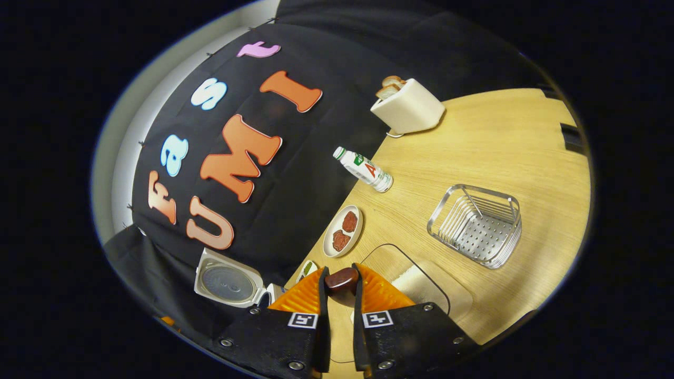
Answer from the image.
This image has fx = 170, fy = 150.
Distance from the point at x=241, y=230 to the point at x=379, y=187? (Unit: cm) Reply in plain English.
They're about 69.2 cm apart.
I want to know how far the point at x=379, y=187 is from the camera. (Unit: cm) Reply in plain English.
Roughly 45.6 cm.
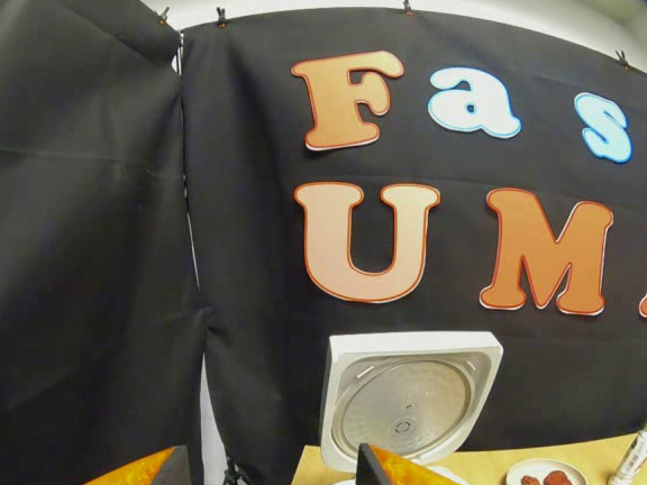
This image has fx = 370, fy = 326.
Distance from the point at x=91, y=185 to the point at x=255, y=192? (Unit: cm) Reply in plain English.
They're about 44.5 cm apart.
I want to know how far the point at x=78, y=470 is from the camera. (Unit: cm) Reply in plain English.
Roughly 36.8 cm.
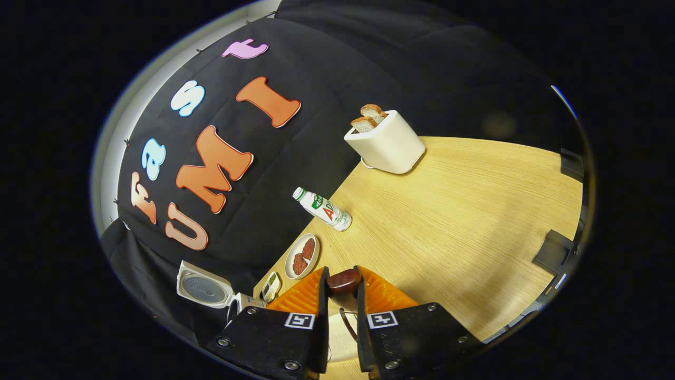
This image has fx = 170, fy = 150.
Distance from the point at x=269, y=224 to the point at x=319, y=90? (Unit: cm) Reply in plain English.
They're about 73.6 cm apart.
I want to know how far the point at x=238, y=103 is from the camera. (Unit: cm) Reply in plain English.
Roughly 52.8 cm.
